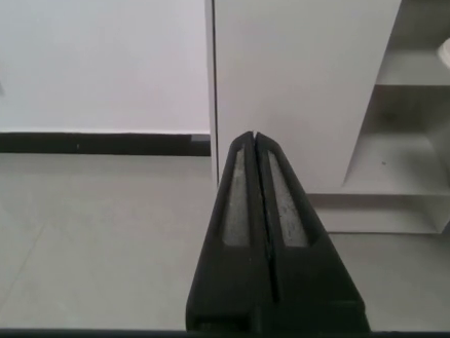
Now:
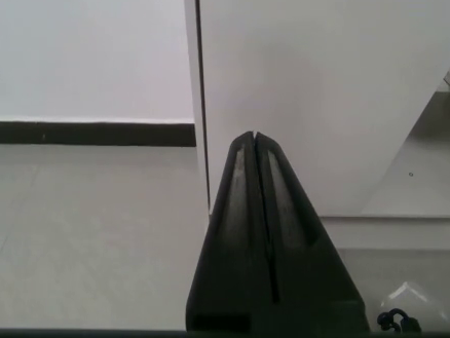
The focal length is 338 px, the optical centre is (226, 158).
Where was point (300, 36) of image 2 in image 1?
[282, 35]
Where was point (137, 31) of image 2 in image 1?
[163, 55]
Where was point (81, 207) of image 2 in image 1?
[110, 200]
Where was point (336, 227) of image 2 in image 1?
[325, 212]
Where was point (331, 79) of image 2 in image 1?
[305, 66]
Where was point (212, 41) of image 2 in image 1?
[226, 39]
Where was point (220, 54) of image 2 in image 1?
[231, 49]
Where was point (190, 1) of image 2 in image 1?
[213, 12]
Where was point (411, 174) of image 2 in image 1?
[382, 161]
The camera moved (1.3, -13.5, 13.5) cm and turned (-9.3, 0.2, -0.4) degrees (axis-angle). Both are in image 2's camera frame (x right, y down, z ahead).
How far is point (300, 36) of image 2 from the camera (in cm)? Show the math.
Match in image 1: (282, 35)
Lens distortion: small
Corrected for the turn = (282, 35) rotated by (9.3, -0.2, 0.4) degrees = (286, -31)
Shift in y = -31 - 36 = -67 px
Pixels from centre = -31 - 158 = -189 px
Depth = (focal length × move down - pixels from centre × move ahead) / shift = (338 × (-13.5) - (-189) × 13.5) / (-67) = (-4563 - (-2551.5)) / (-67) = -2011.5 / (-67) = 30.0 cm
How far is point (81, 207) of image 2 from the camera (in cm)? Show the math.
Match in image 1: (110, 200)
Lens distortion: small
Corrected for the turn = (110, 200) rotated by (9.3, -0.2, 0.4) degrees = (109, 144)
Shift in y = 144 - 207 = -63 px
Pixels from centre = 144 - 158 = -14 px
Depth = (focal length × move down - pixels from centre × move ahead) / shift = (338 × (-13.5) - (-14) × 13.5) / (-63) = (-4563 - (-189)) / (-63) = -4374 / (-63) = 69.4 cm
